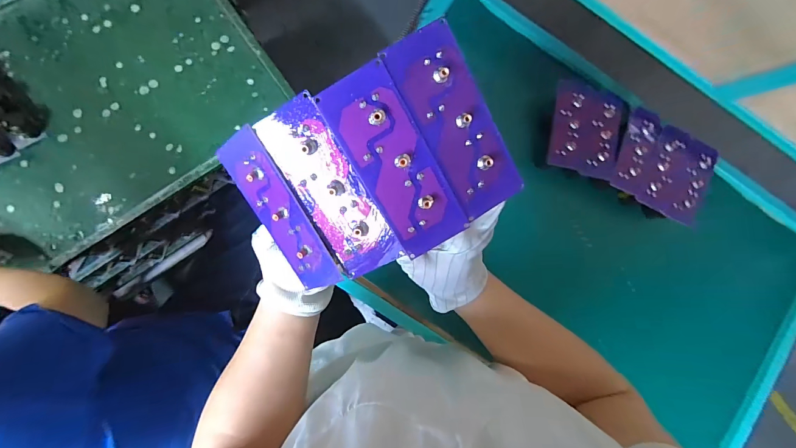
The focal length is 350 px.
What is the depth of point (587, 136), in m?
0.540
